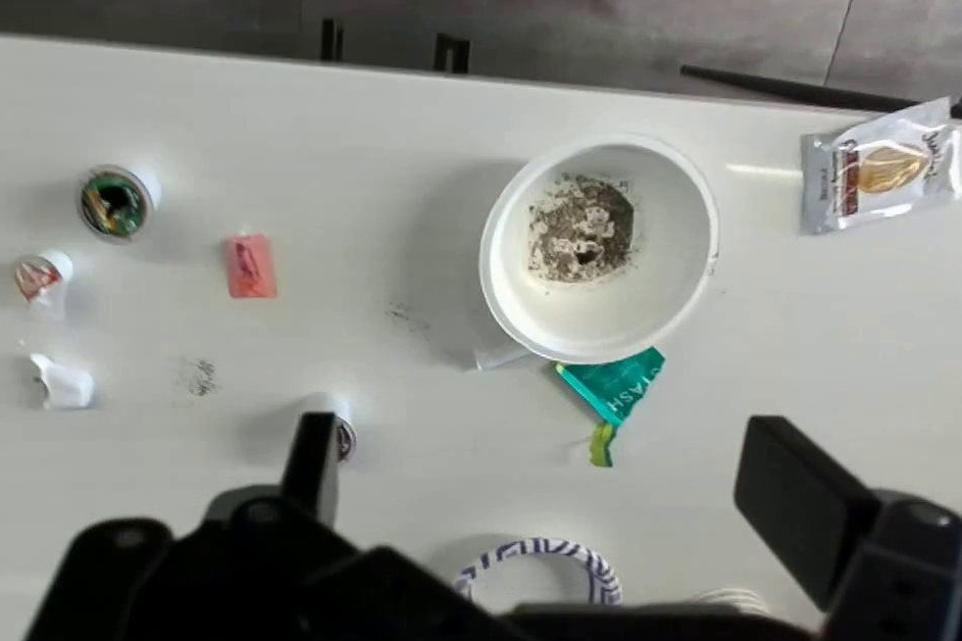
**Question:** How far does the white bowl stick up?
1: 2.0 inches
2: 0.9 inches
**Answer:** 1: 2.0 inches

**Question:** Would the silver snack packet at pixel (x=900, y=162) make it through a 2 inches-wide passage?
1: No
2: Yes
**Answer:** 1: No

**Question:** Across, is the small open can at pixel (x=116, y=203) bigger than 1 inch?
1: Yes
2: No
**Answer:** 1: Yes

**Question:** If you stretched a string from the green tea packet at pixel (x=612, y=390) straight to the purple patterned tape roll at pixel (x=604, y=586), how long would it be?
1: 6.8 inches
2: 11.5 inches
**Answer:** 1: 6.8 inches

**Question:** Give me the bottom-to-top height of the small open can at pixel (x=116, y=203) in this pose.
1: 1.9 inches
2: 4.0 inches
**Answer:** 1: 1.9 inches

